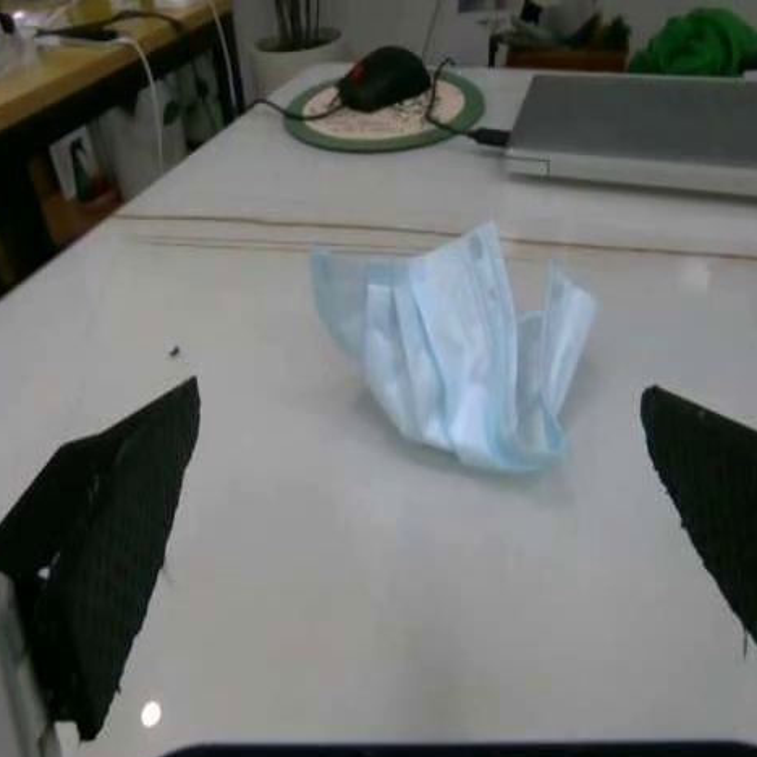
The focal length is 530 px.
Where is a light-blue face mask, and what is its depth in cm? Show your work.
Pixel: (469, 379)
Edge pixels: (317, 307), (576, 366)
Apparent size = sqrt((576 - 317)^2 + (366 - 307)^2) = 266 px
Actual size ≈ 11.9 cm
Depth = focal length * actual size / apparent size = 530 * 11.9 / 266 = 23.7 cm
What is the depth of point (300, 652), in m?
0.176
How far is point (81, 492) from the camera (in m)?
0.078
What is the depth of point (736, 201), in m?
0.346
